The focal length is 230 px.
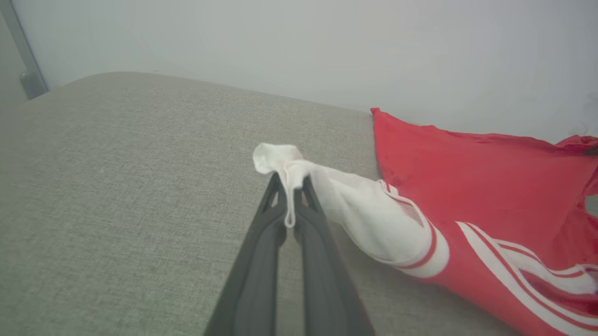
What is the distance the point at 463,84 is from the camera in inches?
21.10

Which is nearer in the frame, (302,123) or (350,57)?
(302,123)

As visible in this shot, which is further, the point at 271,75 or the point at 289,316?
the point at 271,75

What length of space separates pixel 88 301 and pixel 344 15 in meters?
0.556

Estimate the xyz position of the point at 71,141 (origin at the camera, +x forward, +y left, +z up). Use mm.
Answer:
(224, 226, 17)

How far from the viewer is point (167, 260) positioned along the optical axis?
150mm

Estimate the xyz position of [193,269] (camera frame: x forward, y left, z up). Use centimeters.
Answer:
(14.9, 6.8, -7.2)

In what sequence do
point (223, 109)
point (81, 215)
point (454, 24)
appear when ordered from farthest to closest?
point (454, 24)
point (223, 109)
point (81, 215)

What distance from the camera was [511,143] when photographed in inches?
14.54

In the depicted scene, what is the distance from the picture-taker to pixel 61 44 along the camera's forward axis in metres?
0.542

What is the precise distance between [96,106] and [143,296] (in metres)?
0.263

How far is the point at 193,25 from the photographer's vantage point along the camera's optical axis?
1.639 feet

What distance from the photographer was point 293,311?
5.53 inches

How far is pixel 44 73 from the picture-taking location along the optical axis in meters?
0.592

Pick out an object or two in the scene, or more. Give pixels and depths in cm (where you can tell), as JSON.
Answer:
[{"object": "grey post", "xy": [23, 52]}, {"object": "pale wall", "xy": [299, 41], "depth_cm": 50.4}]

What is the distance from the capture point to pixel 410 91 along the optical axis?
55.4 cm

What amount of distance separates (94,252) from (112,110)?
7.91 inches

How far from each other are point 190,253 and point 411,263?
5.48 inches
